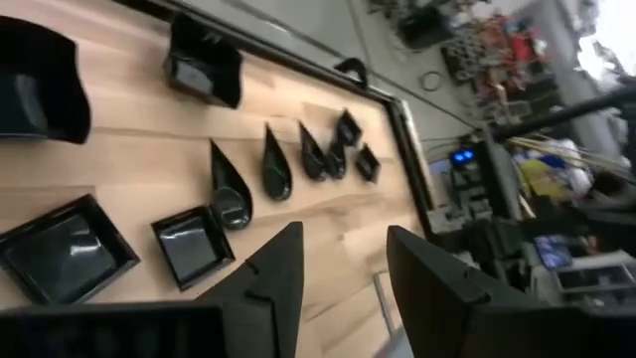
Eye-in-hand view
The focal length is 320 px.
[INFO] gripper-frame in-plane end effector move to the glossy black square dish at (67,254): Left by 17 cm, then down by 5 cm
[INFO] the glossy black square dish at (67,254) distance along gripper axis: 7 cm
